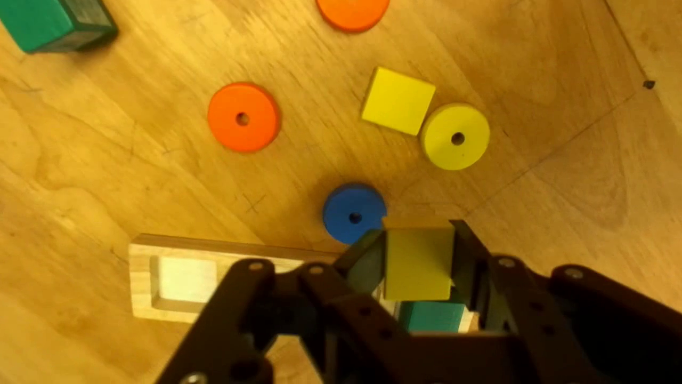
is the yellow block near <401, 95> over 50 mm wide No.
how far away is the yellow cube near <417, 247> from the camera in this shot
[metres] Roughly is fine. ~0.16 m.
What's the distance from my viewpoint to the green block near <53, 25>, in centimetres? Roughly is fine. ~17 cm.
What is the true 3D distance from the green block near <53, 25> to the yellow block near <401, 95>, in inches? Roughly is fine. ~6 in.
